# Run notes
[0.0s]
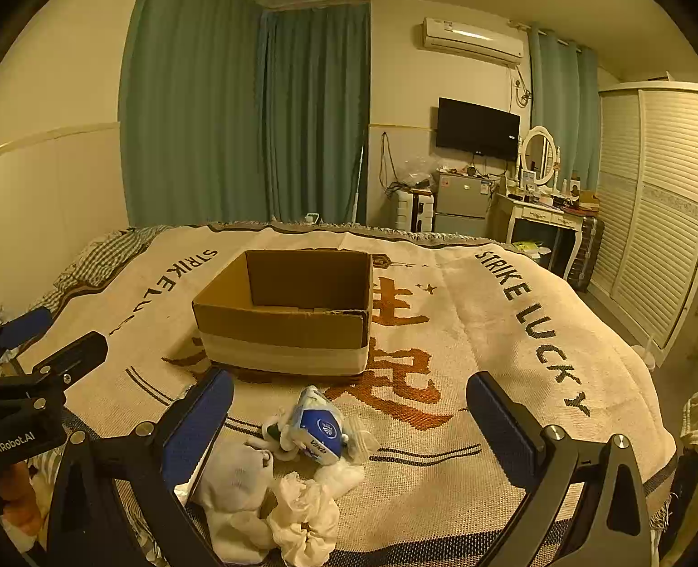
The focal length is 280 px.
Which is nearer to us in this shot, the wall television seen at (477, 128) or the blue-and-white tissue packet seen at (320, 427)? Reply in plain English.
The blue-and-white tissue packet, it seems.
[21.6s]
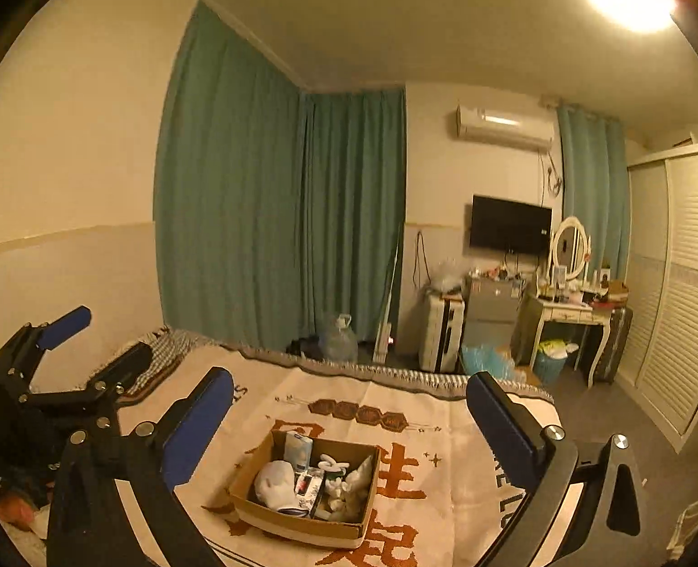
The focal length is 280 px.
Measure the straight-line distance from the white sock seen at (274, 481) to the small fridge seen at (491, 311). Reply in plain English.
Roughly 188.7 cm.
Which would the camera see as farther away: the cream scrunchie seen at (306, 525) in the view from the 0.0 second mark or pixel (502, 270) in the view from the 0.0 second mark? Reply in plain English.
Pixel (502, 270) in the view from the 0.0 second mark is further.
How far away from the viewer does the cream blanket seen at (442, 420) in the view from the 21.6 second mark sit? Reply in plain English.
Roughly 63.7 cm from the viewpoint.
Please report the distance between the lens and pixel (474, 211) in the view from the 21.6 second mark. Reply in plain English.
Roughly 203.0 cm from the viewpoint.
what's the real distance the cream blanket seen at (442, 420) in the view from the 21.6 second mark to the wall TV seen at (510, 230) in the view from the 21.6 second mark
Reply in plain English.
188.3 cm or so.
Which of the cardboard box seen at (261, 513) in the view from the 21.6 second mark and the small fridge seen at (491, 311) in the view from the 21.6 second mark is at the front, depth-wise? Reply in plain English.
The cardboard box is closest.
